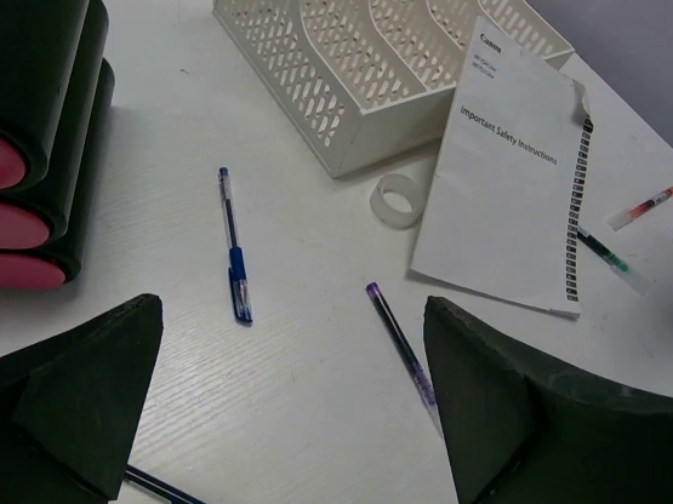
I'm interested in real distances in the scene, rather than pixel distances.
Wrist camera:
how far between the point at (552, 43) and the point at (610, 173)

Approximately 0.179 m

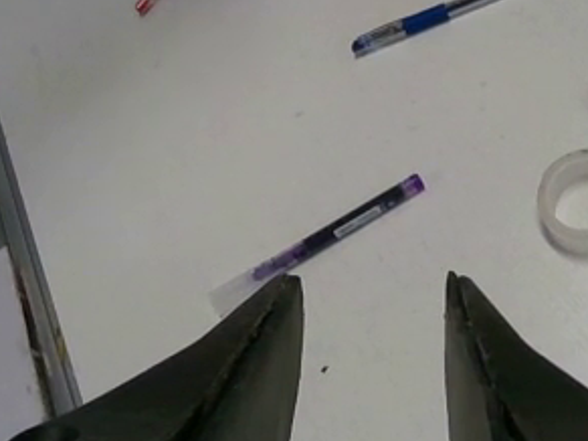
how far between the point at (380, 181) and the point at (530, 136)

Approximately 0.091 m

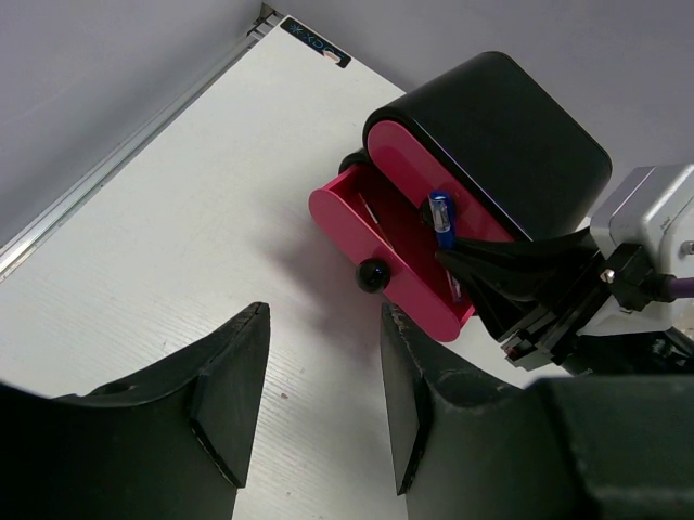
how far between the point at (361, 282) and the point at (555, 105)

Approximately 0.269 m

